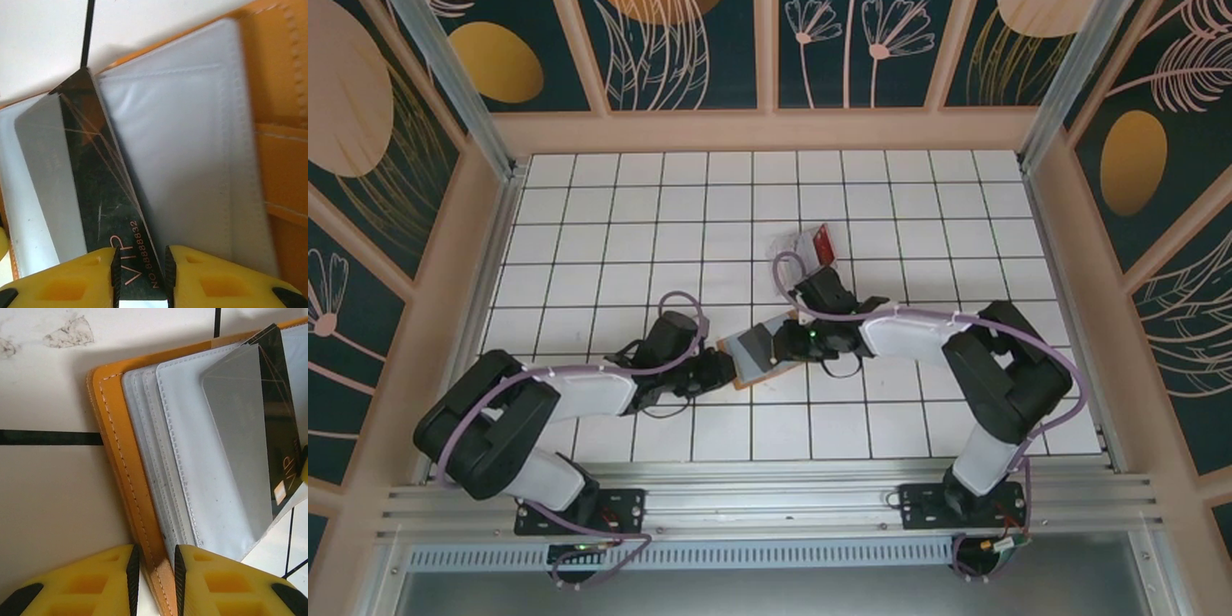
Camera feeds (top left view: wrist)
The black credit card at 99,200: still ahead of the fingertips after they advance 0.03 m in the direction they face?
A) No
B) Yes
A)
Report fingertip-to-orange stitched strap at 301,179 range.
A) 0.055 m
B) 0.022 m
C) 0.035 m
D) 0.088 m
A)
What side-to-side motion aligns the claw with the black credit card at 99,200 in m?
0.016 m left
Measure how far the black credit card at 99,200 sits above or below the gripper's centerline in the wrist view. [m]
0.015 m up
